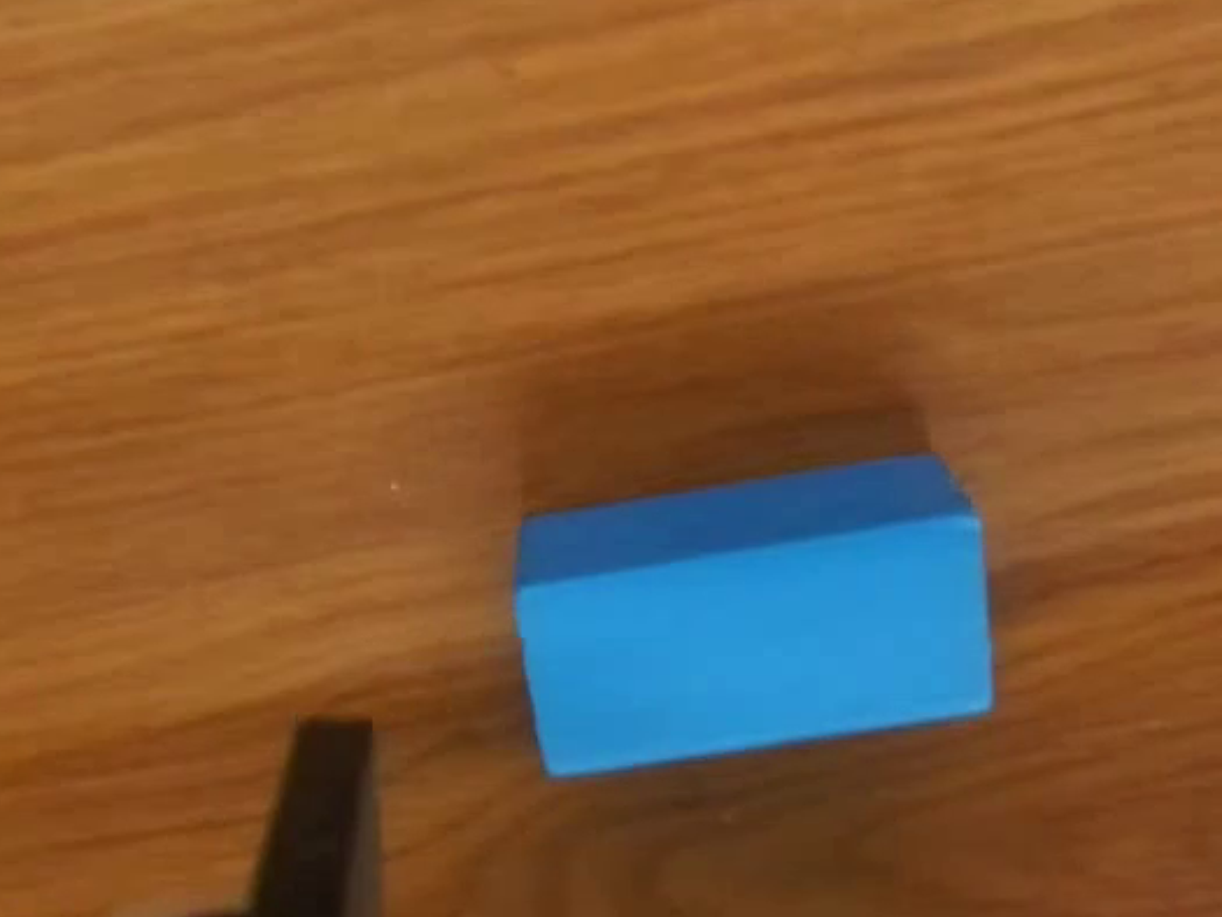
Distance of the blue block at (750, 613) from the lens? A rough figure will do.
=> 22 centimeters
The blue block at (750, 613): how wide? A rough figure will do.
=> 4 centimeters
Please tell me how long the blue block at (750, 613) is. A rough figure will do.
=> 6 centimeters
